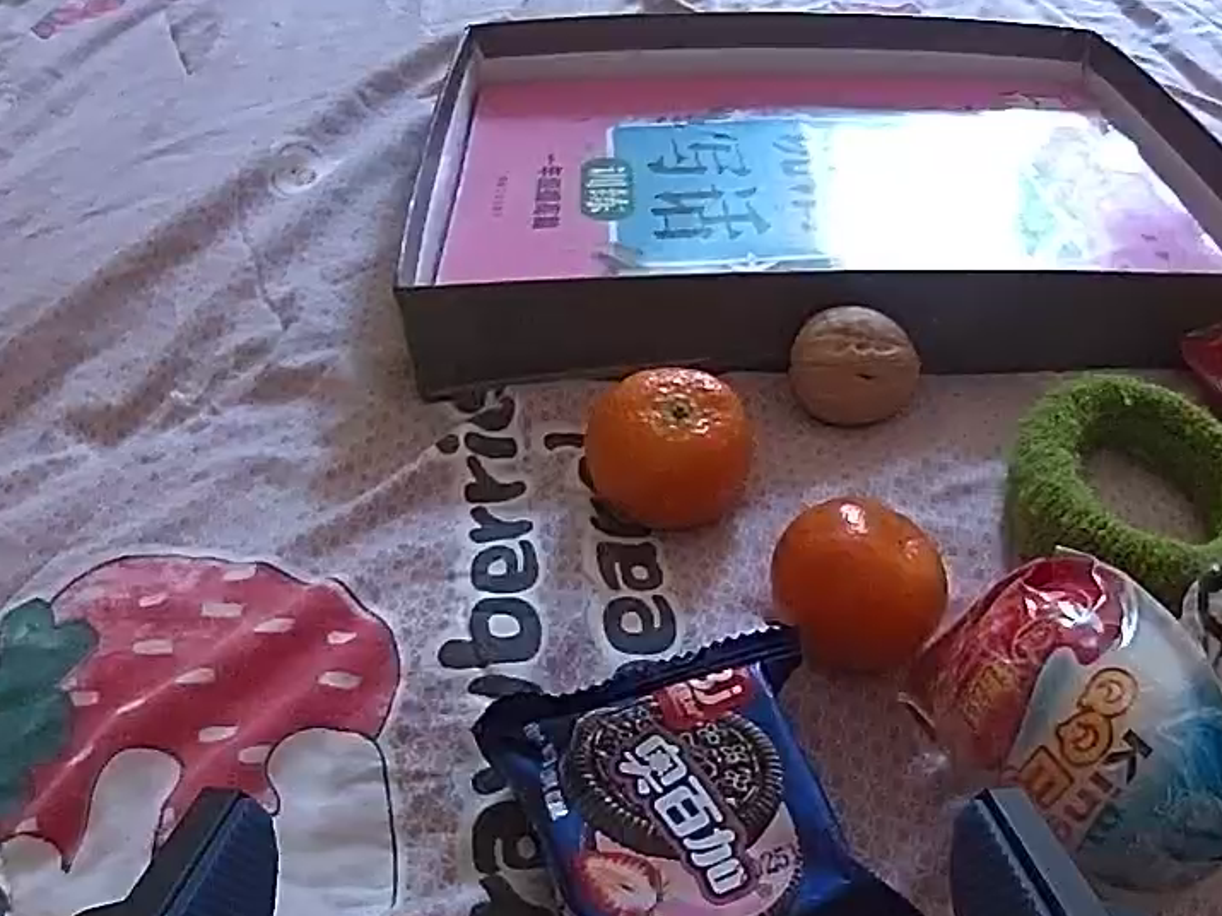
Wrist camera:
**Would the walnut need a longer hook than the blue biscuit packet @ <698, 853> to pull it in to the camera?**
yes

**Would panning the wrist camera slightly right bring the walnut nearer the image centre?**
yes

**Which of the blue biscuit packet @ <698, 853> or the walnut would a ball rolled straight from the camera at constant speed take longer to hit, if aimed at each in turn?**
the walnut

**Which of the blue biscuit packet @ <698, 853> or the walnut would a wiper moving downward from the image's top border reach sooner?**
the walnut

